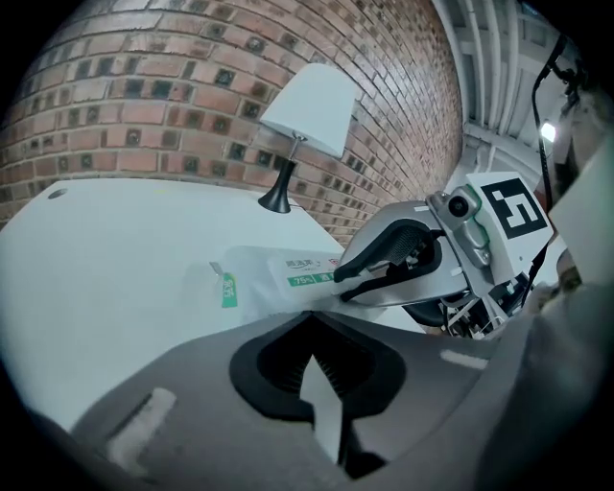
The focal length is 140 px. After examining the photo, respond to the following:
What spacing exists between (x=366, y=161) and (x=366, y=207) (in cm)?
30.6

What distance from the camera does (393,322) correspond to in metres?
0.212

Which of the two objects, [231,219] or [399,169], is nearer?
[231,219]

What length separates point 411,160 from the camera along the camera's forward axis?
2.651 ft

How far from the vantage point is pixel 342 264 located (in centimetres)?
11.1

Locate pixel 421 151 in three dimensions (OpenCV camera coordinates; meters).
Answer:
(0.841, -0.679, 0.808)

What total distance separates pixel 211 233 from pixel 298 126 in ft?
0.798

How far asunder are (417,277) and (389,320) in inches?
6.72

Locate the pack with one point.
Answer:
(279, 277)

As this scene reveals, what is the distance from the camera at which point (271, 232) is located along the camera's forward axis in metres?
0.291

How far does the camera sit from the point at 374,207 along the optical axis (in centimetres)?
91.3

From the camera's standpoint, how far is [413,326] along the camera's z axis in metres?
0.213

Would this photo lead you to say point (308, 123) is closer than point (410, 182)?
Yes

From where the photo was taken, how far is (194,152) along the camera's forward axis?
0.918 feet

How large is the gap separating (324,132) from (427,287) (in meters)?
0.299

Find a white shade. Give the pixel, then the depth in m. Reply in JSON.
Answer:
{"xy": [301, 107], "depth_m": 0.212}

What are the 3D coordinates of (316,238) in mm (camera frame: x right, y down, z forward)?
(18, -9, 348)

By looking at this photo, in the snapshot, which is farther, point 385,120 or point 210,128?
point 385,120

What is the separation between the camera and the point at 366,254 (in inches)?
4.36
